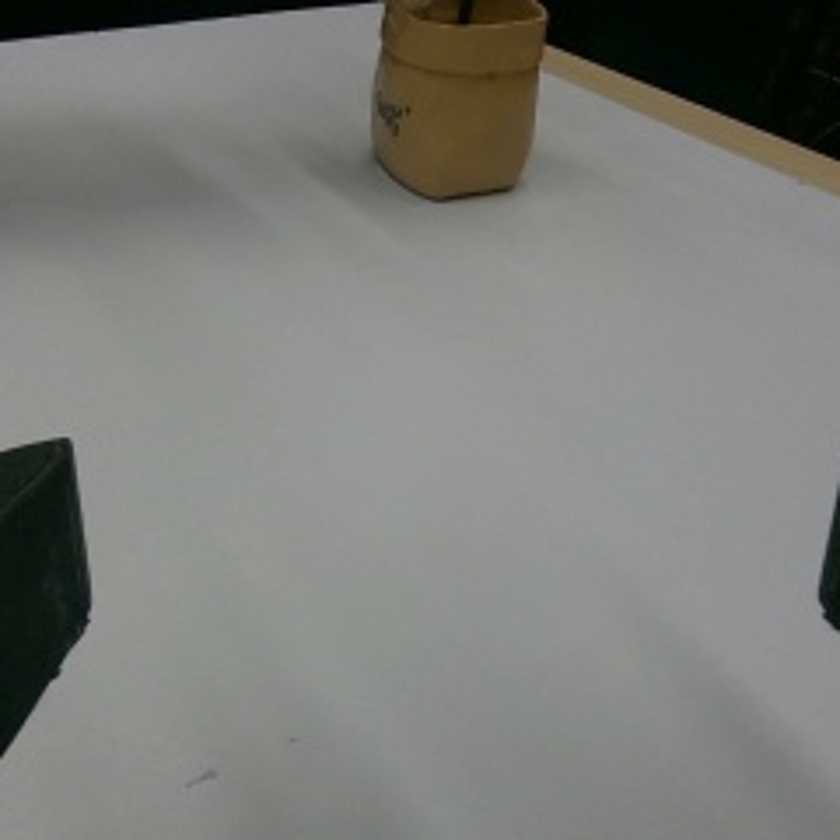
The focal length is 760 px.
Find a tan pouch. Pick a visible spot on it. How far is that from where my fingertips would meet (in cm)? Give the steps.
Where the fingertips would meet: pixel (447, 463), depth ≈ 11.2 cm
Tan pouch: pixel (456, 92), depth ≈ 32.2 cm
Forward = object depth - fingertip depth = 32.2 - 11.2 = 21.0 cm
Right of the fingertips ≈ 2.1 cm
Down from the fingertips ≈ -14.5 cm
Total distance = √(forward² + right² + down²) = √(21.0² + 2.1² + (-14.5)²) = 25.6 cm
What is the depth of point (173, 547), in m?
0.20
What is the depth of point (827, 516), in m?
0.21
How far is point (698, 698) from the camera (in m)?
0.17
